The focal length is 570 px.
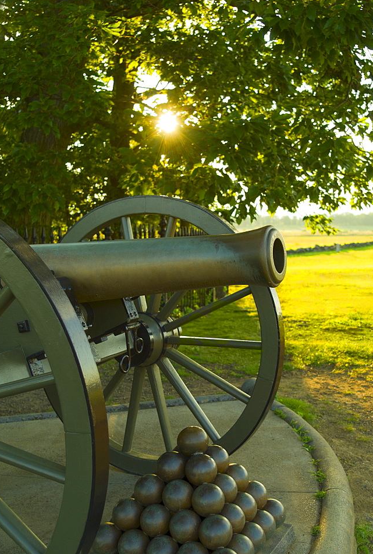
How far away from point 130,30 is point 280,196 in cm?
327

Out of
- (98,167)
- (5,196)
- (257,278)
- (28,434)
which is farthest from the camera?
(98,167)

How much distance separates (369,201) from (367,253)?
2401cm

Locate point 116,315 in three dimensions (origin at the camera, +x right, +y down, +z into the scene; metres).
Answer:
(-0.37, 0.20, 2.98)

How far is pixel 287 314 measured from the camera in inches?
446

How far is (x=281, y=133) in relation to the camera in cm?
613

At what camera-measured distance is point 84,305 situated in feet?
9.53

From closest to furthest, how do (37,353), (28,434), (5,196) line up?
1. (37,353)
2. (28,434)
3. (5,196)

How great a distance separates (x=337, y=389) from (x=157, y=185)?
2921 millimetres

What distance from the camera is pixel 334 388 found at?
600 cm

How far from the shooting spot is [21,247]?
2.03 m

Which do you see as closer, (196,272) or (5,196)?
(196,272)

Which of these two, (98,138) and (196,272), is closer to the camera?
(196,272)

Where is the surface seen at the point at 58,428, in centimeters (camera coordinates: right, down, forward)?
(-99, 118, 443)

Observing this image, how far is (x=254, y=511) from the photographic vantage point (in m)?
2.64

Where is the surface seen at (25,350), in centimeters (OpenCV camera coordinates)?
(-73, 33, 259)

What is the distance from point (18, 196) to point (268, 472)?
4235 millimetres

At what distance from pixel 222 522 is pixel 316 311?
9601 millimetres

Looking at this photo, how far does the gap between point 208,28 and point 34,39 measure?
2997mm

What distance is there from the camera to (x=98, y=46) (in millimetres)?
6324

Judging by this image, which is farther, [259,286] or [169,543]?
[259,286]

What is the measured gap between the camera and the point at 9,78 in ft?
19.8

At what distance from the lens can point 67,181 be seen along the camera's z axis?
26.9 ft
